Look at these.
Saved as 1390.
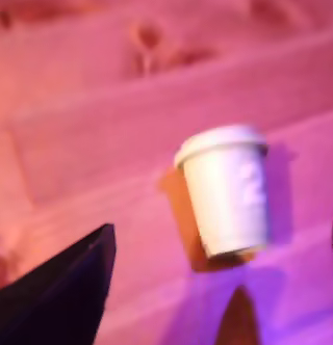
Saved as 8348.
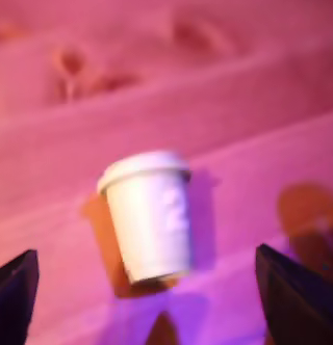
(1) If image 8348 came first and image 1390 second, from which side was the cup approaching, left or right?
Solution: left
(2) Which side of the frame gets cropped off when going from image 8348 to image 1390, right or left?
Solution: right
